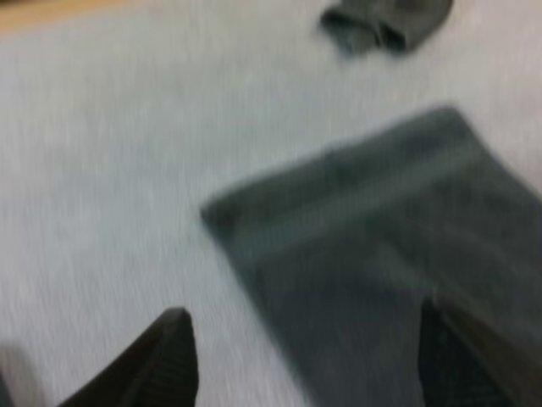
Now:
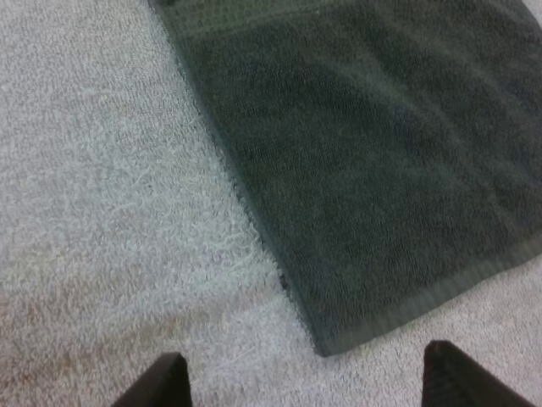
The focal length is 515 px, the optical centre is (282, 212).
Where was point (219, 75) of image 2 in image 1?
[270, 287]
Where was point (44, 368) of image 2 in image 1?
out of view
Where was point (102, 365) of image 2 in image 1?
out of view
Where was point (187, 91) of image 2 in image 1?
[247, 303]
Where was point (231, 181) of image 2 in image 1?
[288, 373]
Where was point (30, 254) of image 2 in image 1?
out of view
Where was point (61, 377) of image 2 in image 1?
out of view
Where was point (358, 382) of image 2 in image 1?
out of view
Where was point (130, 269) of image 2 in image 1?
out of view
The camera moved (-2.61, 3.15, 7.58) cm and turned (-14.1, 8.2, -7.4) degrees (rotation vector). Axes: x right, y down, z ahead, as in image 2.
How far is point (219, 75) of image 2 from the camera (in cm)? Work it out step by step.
Match in image 1: (270, 287)
Lens distortion: small
Corrected for the turn = (270, 287) rotated by (14.1, -8.2, 7.4) degrees = (194, 153)
Shift in y = 153 − 75 = 78 px
Pixels from centre = 153 − 212 = -59 px
Depth = (focal length × move down − pixels from centre × move ahead) ÷ shift = (515 × 3.15 − (-59) × 7.58) ÷ 78 = (1622.25 − (-447.22)) ÷ 78 = 2069.47 ÷ 78 = 26.5 cm
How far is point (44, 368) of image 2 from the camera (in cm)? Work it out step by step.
Match in image 1: out of view, so can't triangulate
Estimated depth ≈ 21.3 cm
